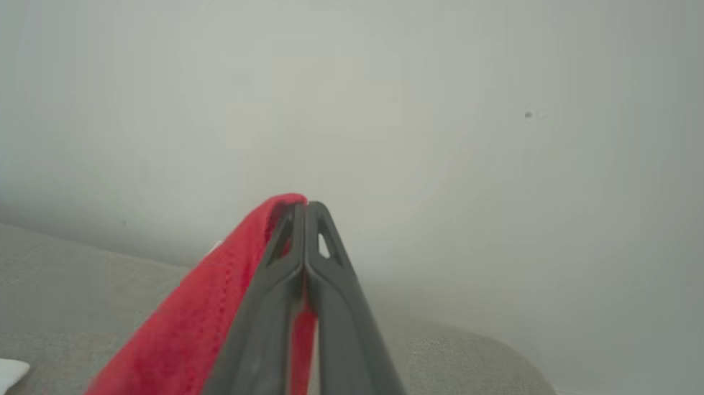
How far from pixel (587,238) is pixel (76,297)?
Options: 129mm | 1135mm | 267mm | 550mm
550mm
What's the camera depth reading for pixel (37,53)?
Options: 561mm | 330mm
330mm
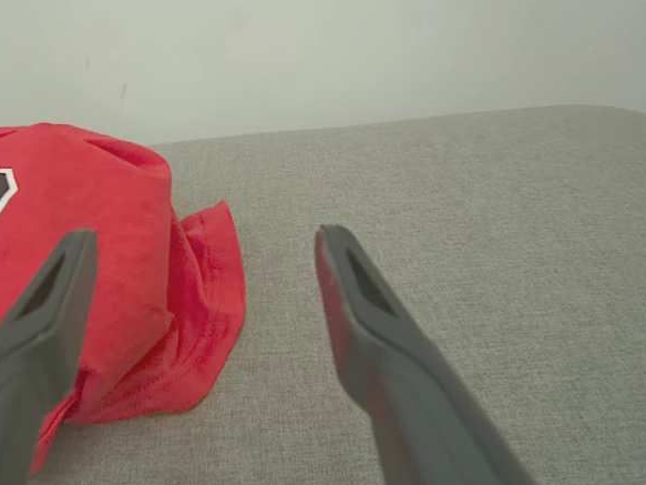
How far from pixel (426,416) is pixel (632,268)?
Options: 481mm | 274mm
274mm
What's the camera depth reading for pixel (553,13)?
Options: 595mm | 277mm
595mm
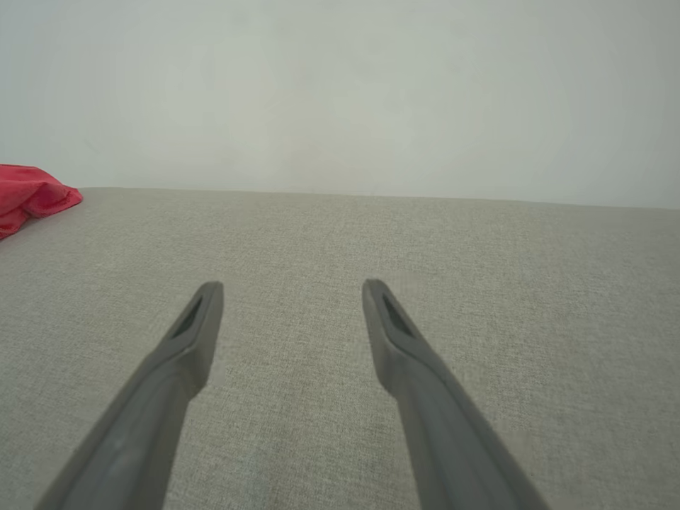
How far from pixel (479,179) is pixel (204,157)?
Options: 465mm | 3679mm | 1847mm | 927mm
465mm
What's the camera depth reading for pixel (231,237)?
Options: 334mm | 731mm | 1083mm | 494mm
334mm
